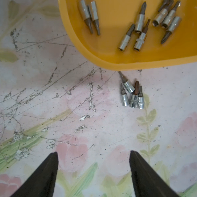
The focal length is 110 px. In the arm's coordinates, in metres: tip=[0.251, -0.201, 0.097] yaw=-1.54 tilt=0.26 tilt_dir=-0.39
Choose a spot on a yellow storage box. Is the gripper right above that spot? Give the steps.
Yellow storage box: pixel (92, 56)
Where the gripper would land: (88, 116)
Offset right in the image ≈ 0.000 m
Offset up in the image ≈ 0.080 m
Image right, in the arm's axes = (cos(yaw), sin(yaw)) = (cos(-1.54), sin(-1.54)) = (0.031, -1.000)
Image up, in the arm's axes = (-sin(yaw), cos(yaw)) = (1.000, 0.031)
Move = offset right · image right + offset up · image up = 0.000 · (0.031, -1.000) + 0.080 · (1.000, 0.031) = (0.080, 0.002) m
New position = tip + move = (0.251, -0.201) + (0.080, 0.002) = (0.331, -0.199) m
Distance to move = √(0.080² + 0.002²) = 0.080 m
Lined up (within 0.02 m)? 0.080 ≥ 0.02, so no
